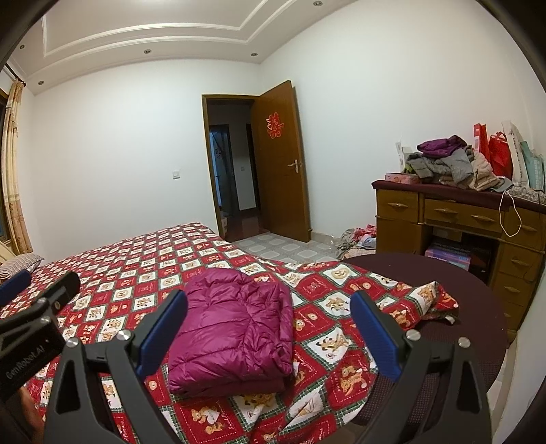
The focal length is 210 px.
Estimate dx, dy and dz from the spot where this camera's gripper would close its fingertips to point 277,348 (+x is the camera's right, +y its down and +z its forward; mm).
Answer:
(17, 156, 184)

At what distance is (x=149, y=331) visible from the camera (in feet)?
0.252

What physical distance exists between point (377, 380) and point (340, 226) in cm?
200.0

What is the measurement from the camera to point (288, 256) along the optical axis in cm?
228.7

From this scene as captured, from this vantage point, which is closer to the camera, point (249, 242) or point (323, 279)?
point (323, 279)

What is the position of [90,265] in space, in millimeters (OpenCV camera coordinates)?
(-1074, 195, 930)

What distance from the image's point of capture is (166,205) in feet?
7.625

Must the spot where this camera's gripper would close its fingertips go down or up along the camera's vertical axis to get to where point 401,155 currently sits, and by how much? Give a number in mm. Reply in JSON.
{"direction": "up", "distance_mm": 599}

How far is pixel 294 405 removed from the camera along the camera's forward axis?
0.758ft

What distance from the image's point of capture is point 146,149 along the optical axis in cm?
205.2

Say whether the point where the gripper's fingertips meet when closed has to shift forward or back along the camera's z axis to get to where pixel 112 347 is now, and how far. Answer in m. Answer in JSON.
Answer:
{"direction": "back", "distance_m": 0.070}

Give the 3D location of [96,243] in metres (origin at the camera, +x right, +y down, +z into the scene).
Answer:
(-2.053, 0.118, 1.901)

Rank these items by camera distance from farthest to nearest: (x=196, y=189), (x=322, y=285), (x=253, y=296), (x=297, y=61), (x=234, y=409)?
(x=196, y=189)
(x=297, y=61)
(x=322, y=285)
(x=253, y=296)
(x=234, y=409)

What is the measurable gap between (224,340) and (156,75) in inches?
117.65

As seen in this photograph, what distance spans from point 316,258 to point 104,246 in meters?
1.989

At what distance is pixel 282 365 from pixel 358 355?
130 millimetres

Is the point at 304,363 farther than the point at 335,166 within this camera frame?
No

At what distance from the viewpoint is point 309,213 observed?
2.485 metres

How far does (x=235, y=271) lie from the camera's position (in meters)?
0.485

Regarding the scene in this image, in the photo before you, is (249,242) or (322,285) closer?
(322,285)

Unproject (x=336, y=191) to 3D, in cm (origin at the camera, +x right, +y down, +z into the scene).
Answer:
(70.6, -42.0, 200.4)

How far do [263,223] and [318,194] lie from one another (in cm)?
132.9

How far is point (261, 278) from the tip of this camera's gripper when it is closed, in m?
0.492

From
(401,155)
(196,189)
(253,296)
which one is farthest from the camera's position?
(196,189)

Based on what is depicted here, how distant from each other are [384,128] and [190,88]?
233.2 centimetres

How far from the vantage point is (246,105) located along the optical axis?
3.011 m

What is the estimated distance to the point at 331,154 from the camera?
1899 millimetres
